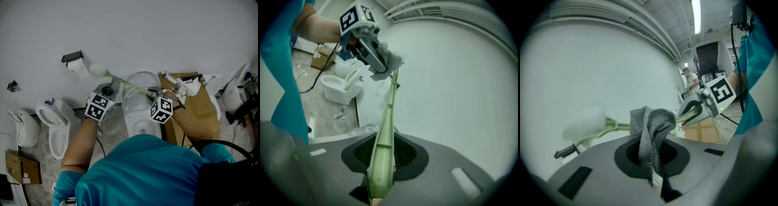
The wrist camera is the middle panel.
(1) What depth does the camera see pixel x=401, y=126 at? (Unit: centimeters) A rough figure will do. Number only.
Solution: 62
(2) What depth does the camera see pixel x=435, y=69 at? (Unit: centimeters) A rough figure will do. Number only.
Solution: 48
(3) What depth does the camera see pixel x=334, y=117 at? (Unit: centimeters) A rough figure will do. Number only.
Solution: 84
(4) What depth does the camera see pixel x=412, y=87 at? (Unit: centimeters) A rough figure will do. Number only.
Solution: 61
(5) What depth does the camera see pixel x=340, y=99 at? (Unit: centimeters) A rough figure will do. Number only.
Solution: 101
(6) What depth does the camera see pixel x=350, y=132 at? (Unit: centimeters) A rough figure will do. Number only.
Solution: 49
